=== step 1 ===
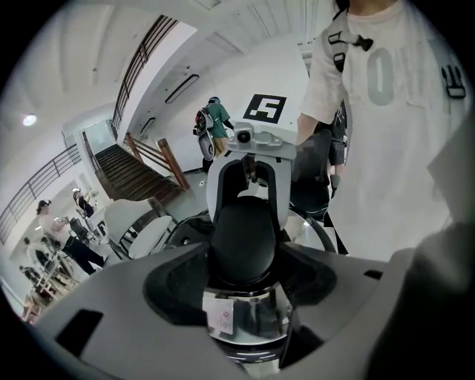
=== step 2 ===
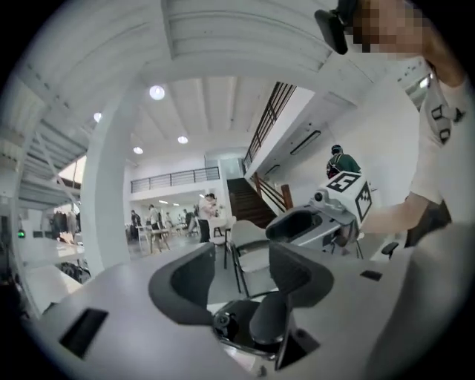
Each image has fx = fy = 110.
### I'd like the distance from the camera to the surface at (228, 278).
1.3 m

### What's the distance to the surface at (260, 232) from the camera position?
1.2 m

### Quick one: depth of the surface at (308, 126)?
2.4 m

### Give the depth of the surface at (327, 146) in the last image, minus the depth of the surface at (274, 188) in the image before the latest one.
2.3 m

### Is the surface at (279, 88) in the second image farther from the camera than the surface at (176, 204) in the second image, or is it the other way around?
the surface at (176, 204) in the second image

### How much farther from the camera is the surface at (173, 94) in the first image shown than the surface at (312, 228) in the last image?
1.7 m

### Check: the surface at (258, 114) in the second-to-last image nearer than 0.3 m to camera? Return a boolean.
true

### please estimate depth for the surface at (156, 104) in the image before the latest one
2.3 m

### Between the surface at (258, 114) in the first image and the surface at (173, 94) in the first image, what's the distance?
3.1 m

